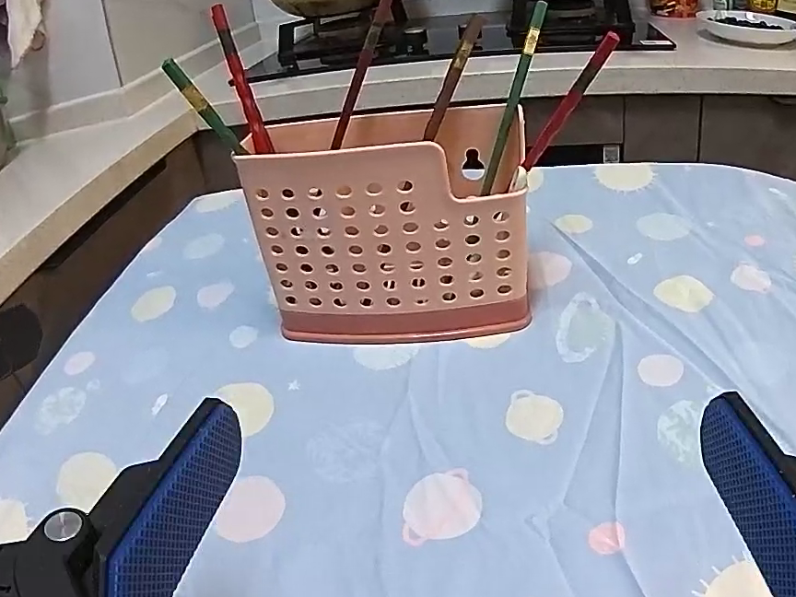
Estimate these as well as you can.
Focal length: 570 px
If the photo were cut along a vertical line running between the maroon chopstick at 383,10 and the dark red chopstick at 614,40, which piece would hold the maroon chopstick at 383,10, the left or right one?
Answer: left
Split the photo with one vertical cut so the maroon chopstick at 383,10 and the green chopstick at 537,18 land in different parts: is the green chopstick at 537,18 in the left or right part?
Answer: right
